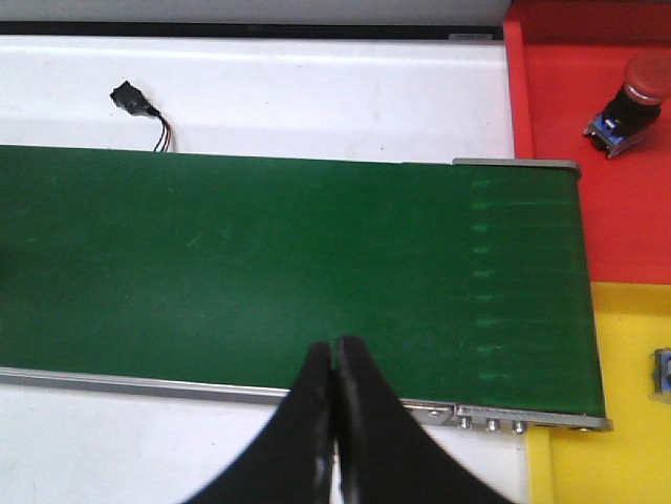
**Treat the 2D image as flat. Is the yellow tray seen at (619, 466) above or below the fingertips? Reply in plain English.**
The yellow tray seen at (619, 466) appears below the fingertips in the 2D image.

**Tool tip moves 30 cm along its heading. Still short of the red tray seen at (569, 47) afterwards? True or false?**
True.

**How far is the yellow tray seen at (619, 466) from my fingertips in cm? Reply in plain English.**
Around 27.2 cm, I'd say.

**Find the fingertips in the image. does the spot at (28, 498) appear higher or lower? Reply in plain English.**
In the image, the spot at (28, 498) appears lower than the fingertips.

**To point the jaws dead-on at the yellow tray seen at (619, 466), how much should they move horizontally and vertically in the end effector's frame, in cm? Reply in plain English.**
To line the gripper up with the yellow tray seen at (619, 466) in its own frame, it should move 16.8 cm to the right and 16.2 cm down.

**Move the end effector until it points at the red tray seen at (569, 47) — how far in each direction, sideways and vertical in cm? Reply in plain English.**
Move the gripper 20.2 cm to the right and 7.0 cm up.

